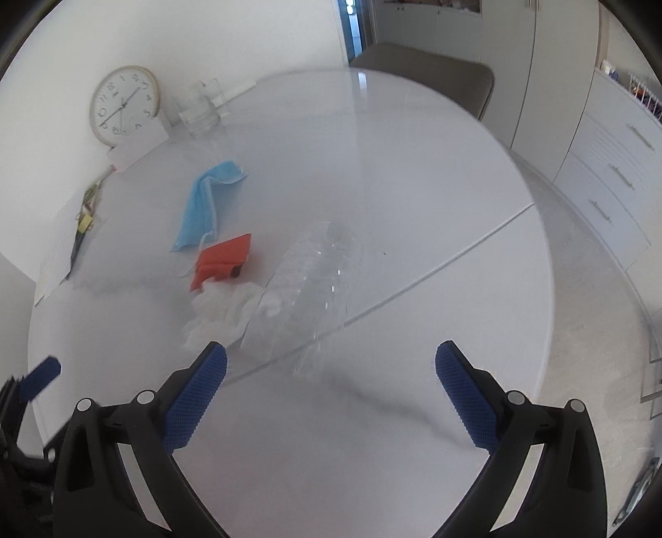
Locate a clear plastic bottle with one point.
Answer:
[308, 273]

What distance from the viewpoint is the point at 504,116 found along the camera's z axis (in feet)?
3.895

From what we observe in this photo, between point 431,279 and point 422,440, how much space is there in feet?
0.462

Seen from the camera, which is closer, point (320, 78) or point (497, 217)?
point (497, 217)

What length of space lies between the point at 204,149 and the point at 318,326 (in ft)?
1.441

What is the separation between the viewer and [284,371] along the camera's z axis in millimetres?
202

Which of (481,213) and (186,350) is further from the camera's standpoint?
(481,213)

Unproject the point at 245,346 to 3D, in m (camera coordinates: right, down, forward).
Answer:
(-0.077, 0.068, 0.218)

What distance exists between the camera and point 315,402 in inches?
7.31

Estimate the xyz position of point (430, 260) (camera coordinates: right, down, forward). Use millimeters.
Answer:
(96, -11, 230)

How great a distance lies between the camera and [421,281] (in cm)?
22.3

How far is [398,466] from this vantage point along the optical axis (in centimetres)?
14.9

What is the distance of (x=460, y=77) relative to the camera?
0.366 metres

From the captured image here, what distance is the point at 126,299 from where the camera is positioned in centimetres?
27.3

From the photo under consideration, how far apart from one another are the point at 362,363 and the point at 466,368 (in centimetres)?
12.3

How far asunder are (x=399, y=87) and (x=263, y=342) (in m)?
0.570

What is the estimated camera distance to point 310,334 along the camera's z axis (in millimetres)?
215

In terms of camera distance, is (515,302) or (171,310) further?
(171,310)
